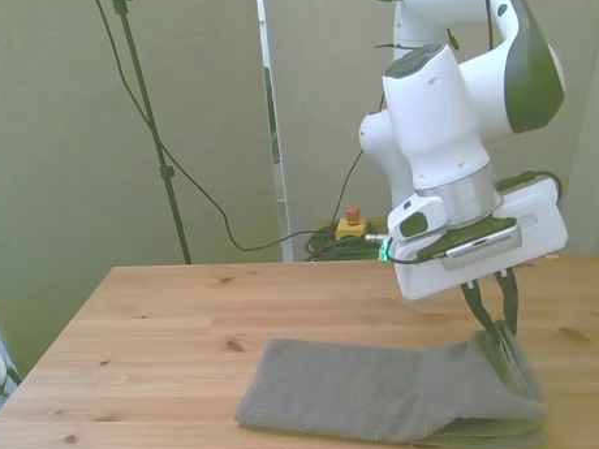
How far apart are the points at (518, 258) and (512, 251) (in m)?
0.012
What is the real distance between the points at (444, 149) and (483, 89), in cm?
9.7
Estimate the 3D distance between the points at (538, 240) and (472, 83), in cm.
18.8
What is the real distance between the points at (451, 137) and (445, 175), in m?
0.038
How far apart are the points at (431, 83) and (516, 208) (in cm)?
16.7
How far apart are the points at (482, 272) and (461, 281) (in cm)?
2.6
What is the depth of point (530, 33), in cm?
55.0
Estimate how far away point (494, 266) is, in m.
0.596
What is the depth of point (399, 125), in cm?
53.1
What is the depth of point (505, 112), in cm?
56.0
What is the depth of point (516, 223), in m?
0.577
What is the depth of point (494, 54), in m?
0.563
